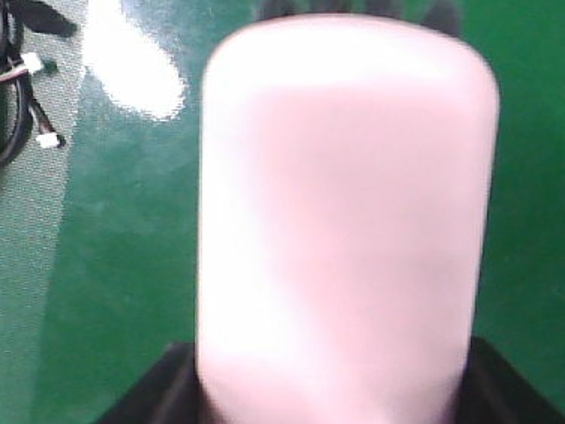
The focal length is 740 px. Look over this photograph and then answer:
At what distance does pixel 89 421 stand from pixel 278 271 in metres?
0.213

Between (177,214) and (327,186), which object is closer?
(327,186)

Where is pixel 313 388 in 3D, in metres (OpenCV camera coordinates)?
(0.004, 0.024, 0.099)

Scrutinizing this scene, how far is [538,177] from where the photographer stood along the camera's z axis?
0.864 feet

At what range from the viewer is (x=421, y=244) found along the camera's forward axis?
10.1cm

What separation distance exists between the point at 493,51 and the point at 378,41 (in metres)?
0.175

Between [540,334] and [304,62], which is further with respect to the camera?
[540,334]

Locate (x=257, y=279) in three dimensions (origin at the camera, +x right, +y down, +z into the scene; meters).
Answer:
(-0.003, 0.009, 0.103)

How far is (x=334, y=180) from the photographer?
9.8 cm

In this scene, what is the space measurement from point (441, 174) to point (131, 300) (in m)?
0.200

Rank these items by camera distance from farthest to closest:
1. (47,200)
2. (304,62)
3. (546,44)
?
(47,200) > (546,44) > (304,62)

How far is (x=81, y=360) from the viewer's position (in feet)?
0.935

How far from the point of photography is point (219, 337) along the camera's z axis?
0.108 m

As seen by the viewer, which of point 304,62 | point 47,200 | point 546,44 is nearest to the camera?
point 304,62

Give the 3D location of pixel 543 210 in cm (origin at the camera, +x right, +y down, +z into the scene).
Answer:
(9.4, -0.1, 26.5)

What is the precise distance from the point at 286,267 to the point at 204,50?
0.584 feet

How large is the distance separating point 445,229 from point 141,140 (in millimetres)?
186

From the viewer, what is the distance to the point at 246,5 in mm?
261

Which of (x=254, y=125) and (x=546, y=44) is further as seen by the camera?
(x=546, y=44)

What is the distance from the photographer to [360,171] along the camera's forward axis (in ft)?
0.321

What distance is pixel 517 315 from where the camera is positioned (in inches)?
10.72

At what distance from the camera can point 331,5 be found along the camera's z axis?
23.6cm
